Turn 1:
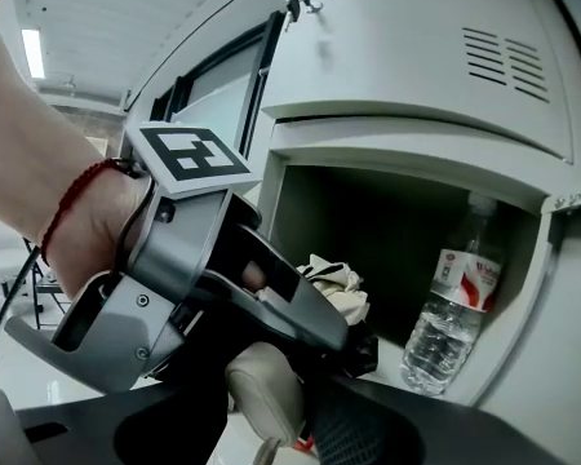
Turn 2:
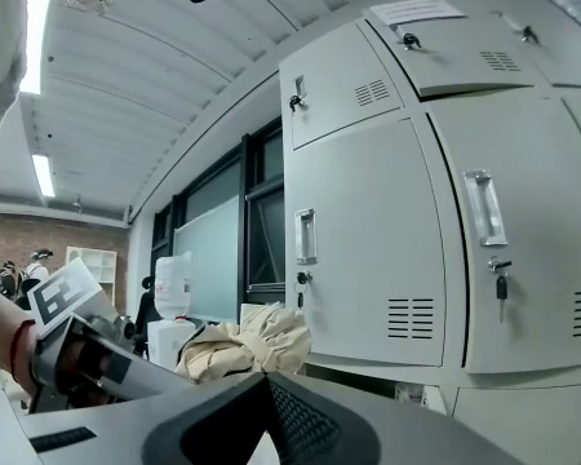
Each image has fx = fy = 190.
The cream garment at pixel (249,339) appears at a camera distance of 162 mm.
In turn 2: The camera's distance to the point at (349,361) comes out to 285 mm.
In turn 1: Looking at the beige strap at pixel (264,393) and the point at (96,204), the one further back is the point at (96,204).
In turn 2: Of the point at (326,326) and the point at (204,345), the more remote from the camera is the point at (326,326).
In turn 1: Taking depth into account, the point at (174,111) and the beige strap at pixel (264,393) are 3160 mm apart.
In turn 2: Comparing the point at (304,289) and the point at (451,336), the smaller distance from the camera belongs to the point at (451,336).
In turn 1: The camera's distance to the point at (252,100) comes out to 1284 mm.
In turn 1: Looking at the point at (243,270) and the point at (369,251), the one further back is the point at (369,251).
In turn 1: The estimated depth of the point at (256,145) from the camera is 220 mm.
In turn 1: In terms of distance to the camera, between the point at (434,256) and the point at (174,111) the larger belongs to the point at (174,111).
